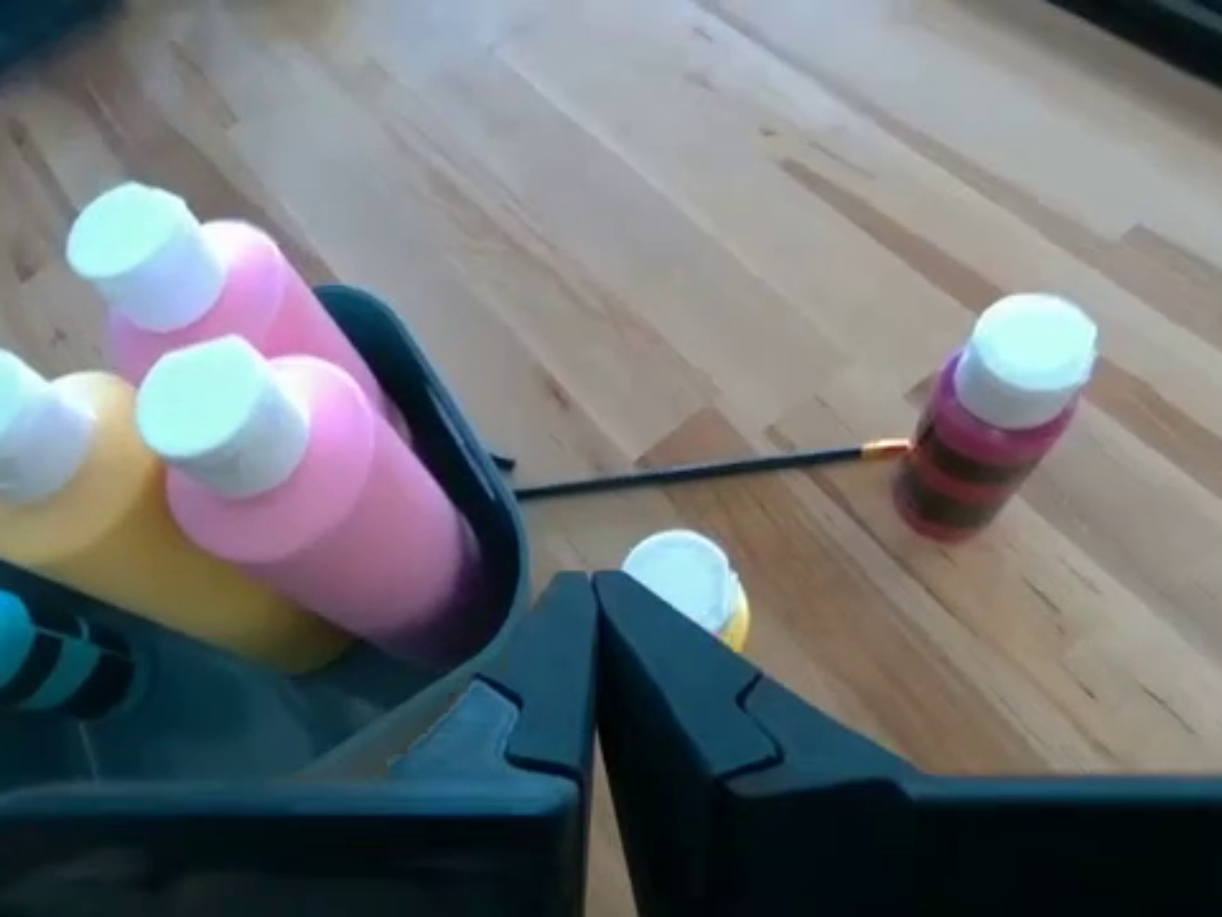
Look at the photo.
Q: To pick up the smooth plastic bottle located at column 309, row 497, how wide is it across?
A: approximately 4.5 cm
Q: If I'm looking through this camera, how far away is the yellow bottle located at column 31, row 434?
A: approximately 16.9 cm
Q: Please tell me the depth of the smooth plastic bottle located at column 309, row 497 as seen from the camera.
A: approximately 17.1 cm
